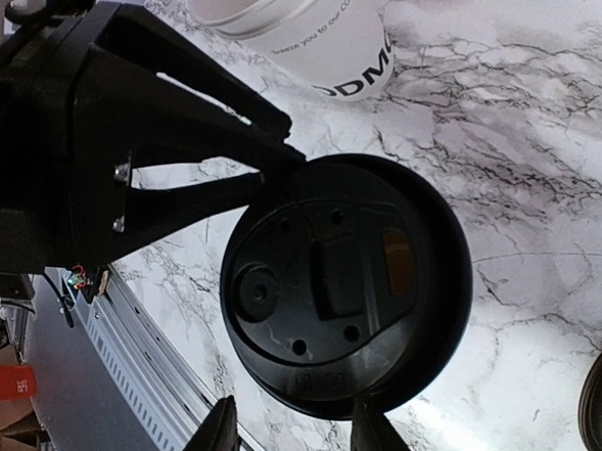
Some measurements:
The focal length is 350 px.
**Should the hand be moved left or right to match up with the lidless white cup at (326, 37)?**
Right for the lidless white cup at (326, 37).

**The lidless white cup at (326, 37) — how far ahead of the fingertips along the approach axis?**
12.9 cm in the pointing direction.

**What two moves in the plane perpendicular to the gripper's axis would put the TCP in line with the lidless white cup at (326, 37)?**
Shift 1.8 cm right and 10.8 cm up.

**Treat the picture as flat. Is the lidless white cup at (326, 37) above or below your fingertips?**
The lidless white cup at (326, 37) appears above the fingertips in the picture.

